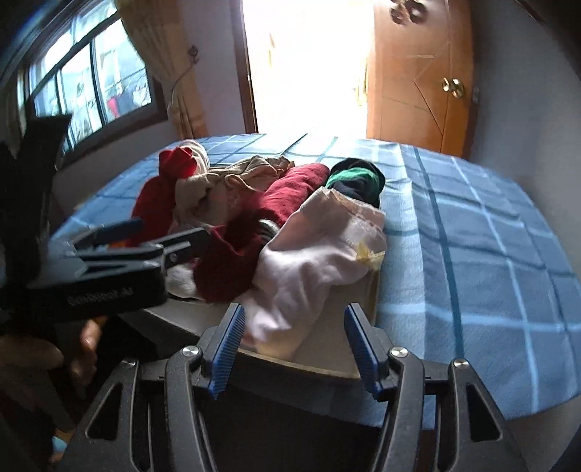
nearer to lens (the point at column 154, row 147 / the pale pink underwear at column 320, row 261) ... The pale pink underwear at column 320, row 261
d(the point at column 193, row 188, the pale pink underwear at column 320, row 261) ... 0.181 metres
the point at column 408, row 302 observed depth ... 0.174 metres
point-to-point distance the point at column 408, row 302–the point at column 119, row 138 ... 1.991 metres
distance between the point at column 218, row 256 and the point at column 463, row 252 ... 0.268 metres
